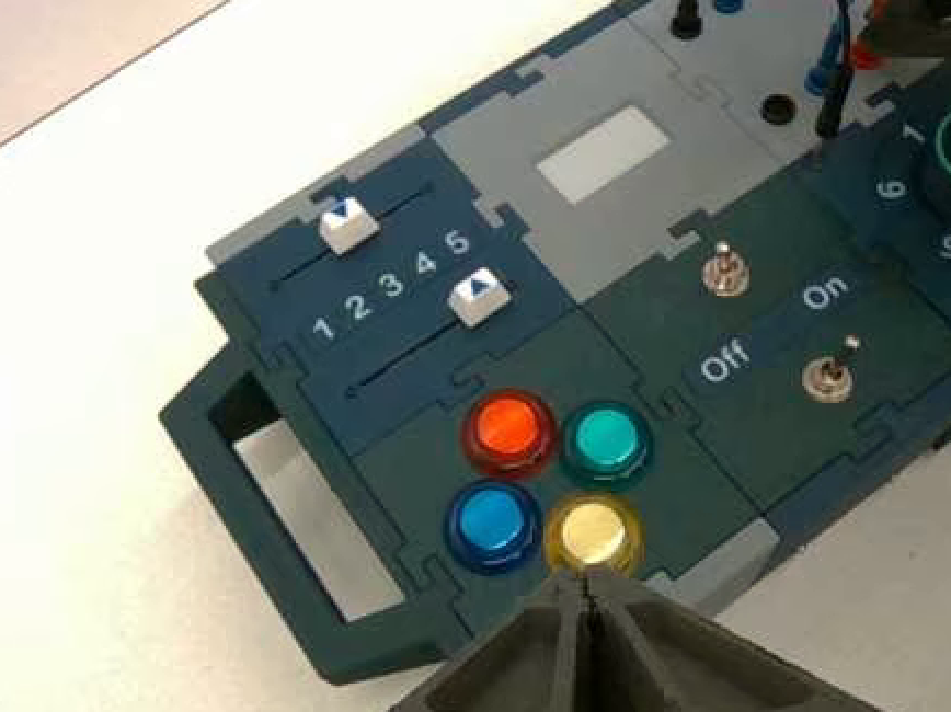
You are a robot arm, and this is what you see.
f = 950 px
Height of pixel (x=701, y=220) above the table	9 cm
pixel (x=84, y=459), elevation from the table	0 cm
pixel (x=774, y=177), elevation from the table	9 cm
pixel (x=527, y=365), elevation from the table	9 cm
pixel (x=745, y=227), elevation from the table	9 cm
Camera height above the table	39 cm
